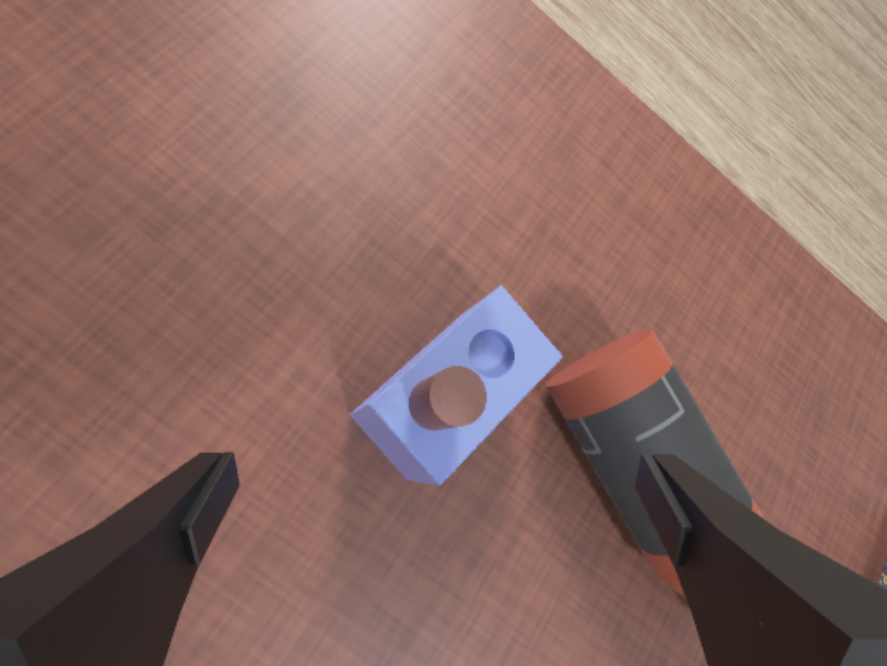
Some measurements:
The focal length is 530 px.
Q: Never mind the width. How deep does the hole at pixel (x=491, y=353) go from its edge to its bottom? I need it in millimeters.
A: 5
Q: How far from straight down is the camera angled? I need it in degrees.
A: 22
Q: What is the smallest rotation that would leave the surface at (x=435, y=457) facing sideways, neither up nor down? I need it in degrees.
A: 90
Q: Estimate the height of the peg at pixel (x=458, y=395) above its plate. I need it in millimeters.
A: 24
